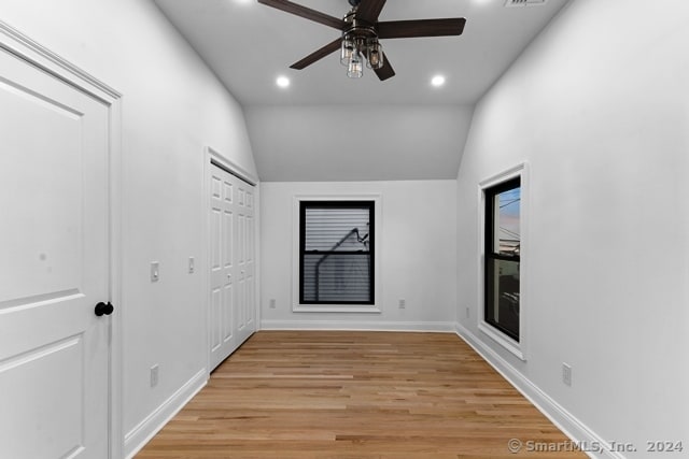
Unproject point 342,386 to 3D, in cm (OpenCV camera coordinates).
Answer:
(-1, 132, 312)

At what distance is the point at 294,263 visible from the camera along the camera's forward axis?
16.7ft

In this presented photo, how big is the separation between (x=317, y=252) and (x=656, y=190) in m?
4.02

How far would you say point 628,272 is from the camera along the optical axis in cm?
187

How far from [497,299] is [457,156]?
6.23 ft

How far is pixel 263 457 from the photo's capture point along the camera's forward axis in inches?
83.2

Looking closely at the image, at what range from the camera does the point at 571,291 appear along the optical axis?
7.77 feet

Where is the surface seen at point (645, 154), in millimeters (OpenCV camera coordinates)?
(1424, -357, 1762)

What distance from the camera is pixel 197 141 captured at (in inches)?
119

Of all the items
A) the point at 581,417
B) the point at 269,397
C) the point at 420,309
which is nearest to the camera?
the point at 581,417

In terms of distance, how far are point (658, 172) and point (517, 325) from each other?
2015mm

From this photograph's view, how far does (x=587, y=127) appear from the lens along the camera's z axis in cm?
221

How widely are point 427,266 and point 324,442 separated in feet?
10.2

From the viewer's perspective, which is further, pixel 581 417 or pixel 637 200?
pixel 581 417

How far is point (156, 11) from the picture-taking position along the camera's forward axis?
2.41m

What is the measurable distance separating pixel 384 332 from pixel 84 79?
4152mm

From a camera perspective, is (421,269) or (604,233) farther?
(421,269)

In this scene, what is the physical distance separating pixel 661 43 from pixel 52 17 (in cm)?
267

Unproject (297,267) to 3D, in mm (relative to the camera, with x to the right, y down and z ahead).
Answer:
(-642, 517, 5105)

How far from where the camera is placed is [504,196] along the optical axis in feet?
12.1

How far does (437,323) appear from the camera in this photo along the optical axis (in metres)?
4.99

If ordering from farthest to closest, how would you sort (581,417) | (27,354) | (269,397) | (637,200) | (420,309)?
(420,309) > (269,397) > (581,417) > (637,200) > (27,354)

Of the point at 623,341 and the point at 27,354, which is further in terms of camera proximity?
the point at 623,341
